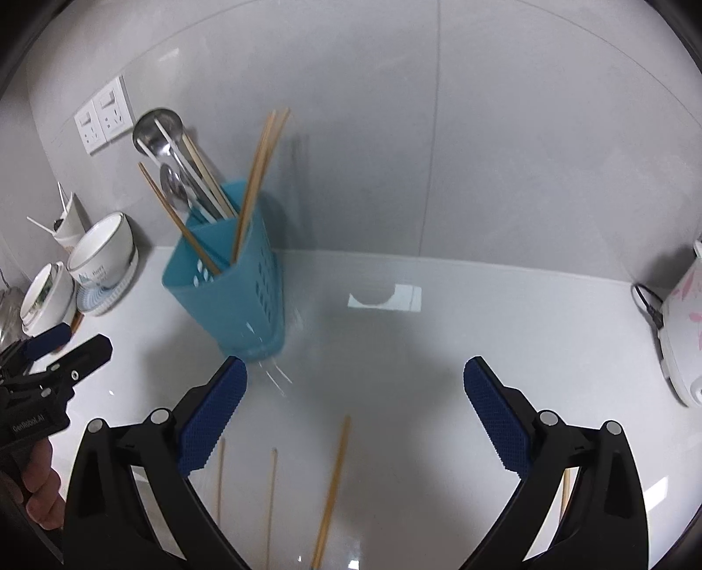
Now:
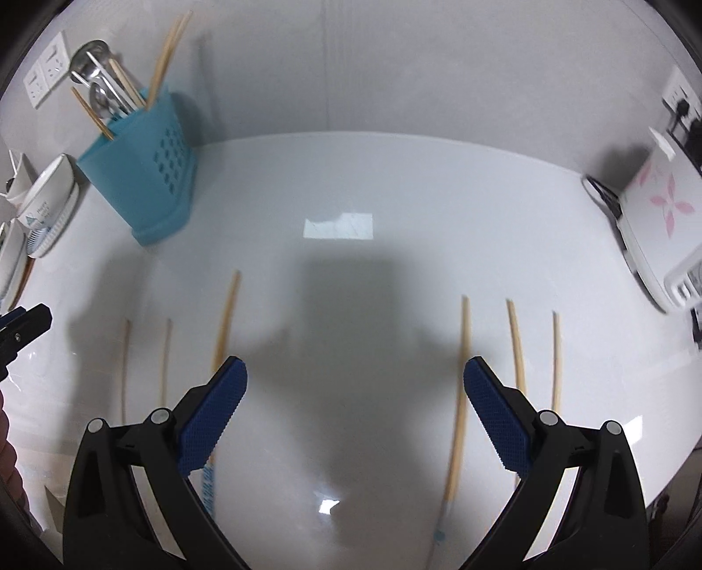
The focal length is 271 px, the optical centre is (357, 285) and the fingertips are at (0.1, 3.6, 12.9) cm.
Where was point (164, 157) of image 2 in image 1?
[262, 284]
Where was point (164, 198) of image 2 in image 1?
[263, 328]
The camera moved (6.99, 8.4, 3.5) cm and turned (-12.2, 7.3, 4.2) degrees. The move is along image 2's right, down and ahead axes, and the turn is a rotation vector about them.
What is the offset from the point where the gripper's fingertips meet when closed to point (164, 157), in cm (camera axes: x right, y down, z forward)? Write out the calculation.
Match in image 1: (262, 284)
Lens distortion: too large to triangulate
Depth by eye ≈ 20.0 cm
Right of the camera ≈ -19.6 cm
Down from the camera ≈ -13.0 cm
From the fingertips = (right, down, depth) − fingertips = (-19.6, -13.0, 20.0) − (0.1, 3.6, 12.9) = (-19.7, -16.6, 7.1) cm
Between the fingers? no
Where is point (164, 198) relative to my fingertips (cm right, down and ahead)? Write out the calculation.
Match in image 1: (263, 328)
Lens distortion: too large to triangulate
Depth by eye ≈ 21.0 cm
Right of the camera ≈ -19.4 cm
Down from the camera ≈ -8.7 cm
From the fingertips = (right, down, depth) − fingertips = (-19.4, -8.7, 21.0) − (0.1, 3.6, 12.9) = (-19.5, -12.3, 8.1) cm
Between the fingers? no
